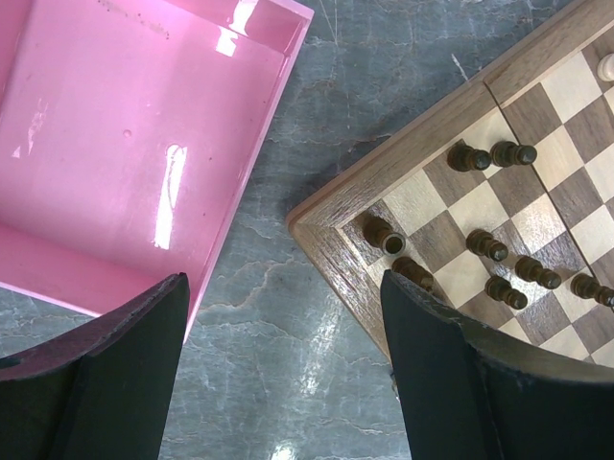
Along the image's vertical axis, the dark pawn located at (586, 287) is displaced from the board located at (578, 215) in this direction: down.
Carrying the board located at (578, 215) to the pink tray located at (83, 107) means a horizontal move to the left in the frame.
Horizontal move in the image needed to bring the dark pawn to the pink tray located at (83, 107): left.
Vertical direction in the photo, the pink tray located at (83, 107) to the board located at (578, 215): down.
